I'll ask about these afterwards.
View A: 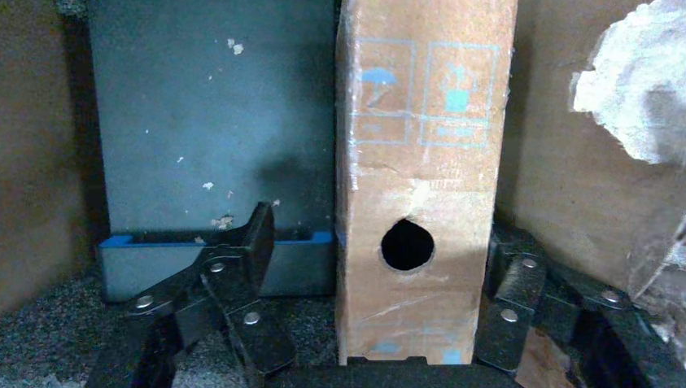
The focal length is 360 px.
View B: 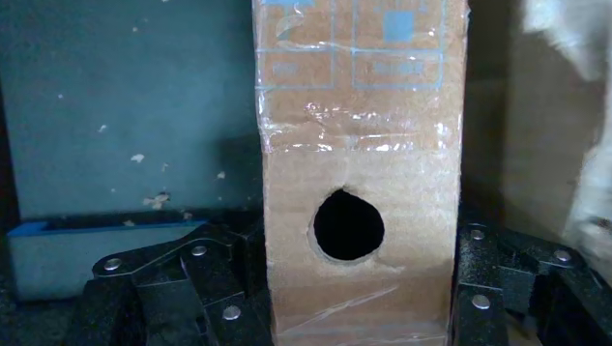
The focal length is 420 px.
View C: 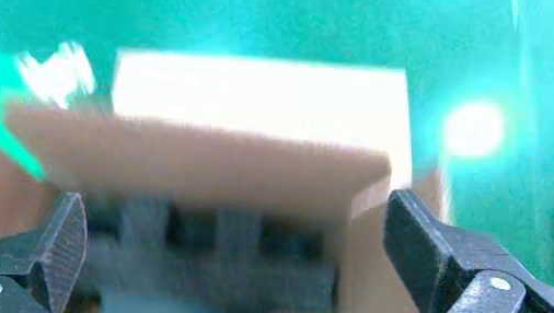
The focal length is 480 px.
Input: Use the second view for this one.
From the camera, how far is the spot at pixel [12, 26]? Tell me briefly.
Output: I'd say 0.215 m.
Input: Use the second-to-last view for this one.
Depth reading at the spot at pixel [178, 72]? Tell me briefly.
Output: It's 0.225 m away.
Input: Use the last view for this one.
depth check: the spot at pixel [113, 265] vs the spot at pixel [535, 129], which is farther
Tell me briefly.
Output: The more distant is the spot at pixel [535, 129].
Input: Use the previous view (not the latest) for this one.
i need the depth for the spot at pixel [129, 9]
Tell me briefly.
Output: About 0.217 m.
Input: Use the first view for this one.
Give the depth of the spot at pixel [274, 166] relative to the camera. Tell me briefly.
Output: Roughly 0.219 m.
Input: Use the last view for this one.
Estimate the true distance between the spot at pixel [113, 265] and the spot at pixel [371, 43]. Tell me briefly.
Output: Around 0.349 m, point to point.
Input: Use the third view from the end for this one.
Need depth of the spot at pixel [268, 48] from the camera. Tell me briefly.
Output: Maybe 0.204 m.
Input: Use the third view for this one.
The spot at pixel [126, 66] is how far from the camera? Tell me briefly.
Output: Looks like 0.453 m.
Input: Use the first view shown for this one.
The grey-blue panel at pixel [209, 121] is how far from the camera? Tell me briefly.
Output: I'd estimate 0.210 m.
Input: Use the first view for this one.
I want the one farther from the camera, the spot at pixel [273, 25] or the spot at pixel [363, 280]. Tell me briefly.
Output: The spot at pixel [273, 25] is more distant.
